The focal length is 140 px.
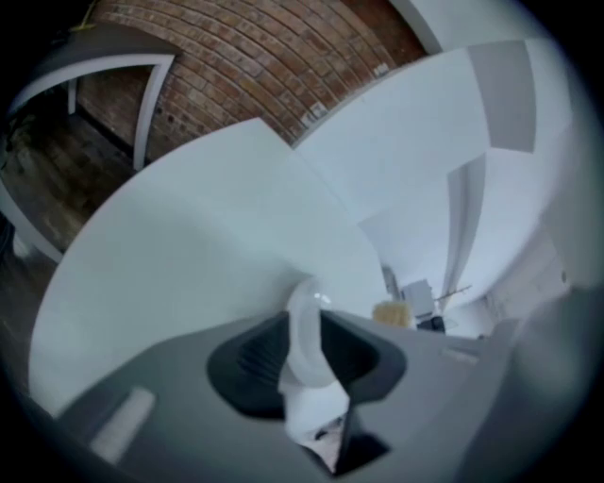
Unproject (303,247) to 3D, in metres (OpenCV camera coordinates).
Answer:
(0.000, 0.010, 0.227)

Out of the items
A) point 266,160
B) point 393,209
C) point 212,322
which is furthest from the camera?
point 393,209

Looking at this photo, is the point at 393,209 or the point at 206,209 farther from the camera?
the point at 393,209

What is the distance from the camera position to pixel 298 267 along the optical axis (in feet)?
0.65

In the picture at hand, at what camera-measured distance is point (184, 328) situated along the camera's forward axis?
7.4cm

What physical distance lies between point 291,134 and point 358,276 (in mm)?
602

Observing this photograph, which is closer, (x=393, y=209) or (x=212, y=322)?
(x=212, y=322)

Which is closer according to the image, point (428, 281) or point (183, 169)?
point (183, 169)

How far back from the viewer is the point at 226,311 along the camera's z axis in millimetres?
104

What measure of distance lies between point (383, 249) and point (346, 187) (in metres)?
0.75

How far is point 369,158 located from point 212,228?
1.614 ft

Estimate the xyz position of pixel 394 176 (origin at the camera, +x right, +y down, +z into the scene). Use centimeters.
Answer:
(33.0, -23.5, 44.0)

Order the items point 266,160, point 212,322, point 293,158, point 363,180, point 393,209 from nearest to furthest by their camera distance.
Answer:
point 212,322 < point 266,160 < point 293,158 < point 363,180 < point 393,209

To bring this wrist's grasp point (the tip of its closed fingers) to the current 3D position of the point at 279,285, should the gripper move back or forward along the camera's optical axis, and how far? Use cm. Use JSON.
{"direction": "forward", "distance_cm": 5.1}

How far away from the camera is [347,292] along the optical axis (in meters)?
0.28

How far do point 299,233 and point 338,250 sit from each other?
13.6 cm

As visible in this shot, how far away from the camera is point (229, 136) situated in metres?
0.19

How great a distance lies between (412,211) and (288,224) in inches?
35.02

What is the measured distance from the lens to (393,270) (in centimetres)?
124.1

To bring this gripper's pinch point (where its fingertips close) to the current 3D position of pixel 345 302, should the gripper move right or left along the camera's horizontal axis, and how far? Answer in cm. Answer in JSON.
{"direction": "right", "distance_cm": 7.6}

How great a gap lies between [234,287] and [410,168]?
2.004ft

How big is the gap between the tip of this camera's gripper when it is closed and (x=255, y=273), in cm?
6.9

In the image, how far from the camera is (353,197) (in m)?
0.52

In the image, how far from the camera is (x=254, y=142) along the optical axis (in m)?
0.24

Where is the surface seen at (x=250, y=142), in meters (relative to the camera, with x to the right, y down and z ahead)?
(-0.101, -0.189, 0.232)

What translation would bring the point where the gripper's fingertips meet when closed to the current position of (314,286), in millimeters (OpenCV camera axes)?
(9, 13, 93)

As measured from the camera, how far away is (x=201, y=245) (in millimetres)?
109
